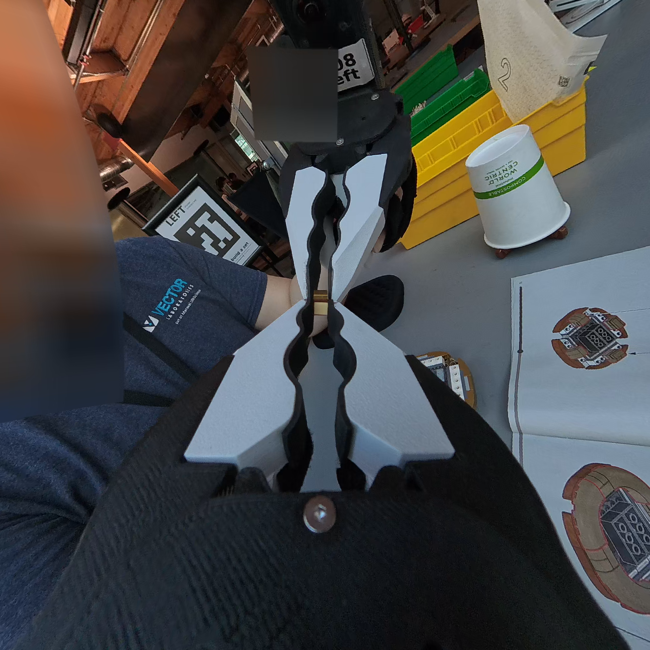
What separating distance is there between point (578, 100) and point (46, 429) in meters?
0.680

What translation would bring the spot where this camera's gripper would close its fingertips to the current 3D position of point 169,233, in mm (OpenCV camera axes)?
(-491, -275, 709)

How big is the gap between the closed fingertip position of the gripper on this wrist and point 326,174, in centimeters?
9.1

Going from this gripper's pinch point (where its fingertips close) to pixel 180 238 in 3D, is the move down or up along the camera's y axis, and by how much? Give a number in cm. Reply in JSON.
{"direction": "up", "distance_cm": 26.7}

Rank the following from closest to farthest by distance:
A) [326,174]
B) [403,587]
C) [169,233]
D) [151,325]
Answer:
[403,587] < [326,174] < [151,325] < [169,233]

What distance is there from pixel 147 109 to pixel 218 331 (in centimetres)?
652.3

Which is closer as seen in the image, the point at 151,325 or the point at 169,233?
the point at 151,325

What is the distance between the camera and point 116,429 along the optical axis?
0.291 metres

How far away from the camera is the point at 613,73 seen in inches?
18.37

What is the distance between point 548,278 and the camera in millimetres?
301

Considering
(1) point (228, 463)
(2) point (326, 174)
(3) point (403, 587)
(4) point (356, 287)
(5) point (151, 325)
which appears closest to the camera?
(3) point (403, 587)

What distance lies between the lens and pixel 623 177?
1.055 feet

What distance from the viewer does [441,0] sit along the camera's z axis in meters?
4.229

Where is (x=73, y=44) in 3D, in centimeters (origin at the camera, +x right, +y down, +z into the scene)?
(-286.3, -319.4, 310.2)

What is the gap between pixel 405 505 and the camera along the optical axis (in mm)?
51

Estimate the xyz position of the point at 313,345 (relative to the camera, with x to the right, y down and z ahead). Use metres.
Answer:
(-0.022, 0.039, 0.525)

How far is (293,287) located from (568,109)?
426 mm

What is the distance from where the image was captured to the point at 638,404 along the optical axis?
18.5 centimetres

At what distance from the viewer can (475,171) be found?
30.7 cm

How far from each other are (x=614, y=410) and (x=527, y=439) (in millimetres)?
59

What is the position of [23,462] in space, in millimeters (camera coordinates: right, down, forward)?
(-266, 121, 240)

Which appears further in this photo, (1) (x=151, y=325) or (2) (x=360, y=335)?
(1) (x=151, y=325)

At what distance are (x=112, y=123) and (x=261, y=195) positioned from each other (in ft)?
18.241

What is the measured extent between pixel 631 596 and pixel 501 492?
0.197m

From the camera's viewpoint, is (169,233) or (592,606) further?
(169,233)

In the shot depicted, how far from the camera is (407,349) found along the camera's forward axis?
1.202ft

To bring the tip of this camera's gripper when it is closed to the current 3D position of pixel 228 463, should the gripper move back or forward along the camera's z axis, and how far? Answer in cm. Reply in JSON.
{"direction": "back", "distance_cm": 9.0}
